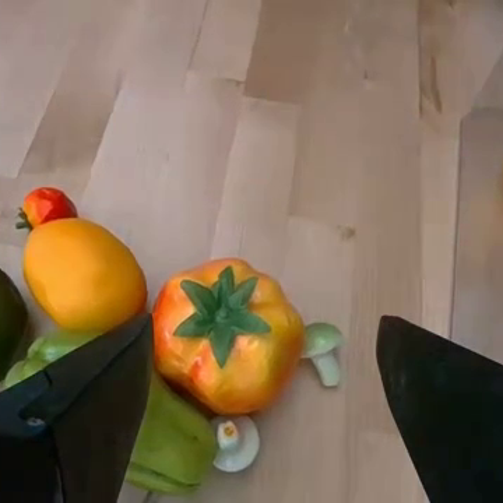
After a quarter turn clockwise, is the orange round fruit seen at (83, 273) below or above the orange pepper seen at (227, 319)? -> Above
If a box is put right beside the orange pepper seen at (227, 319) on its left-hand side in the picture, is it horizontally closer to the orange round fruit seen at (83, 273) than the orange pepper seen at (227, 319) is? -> Yes
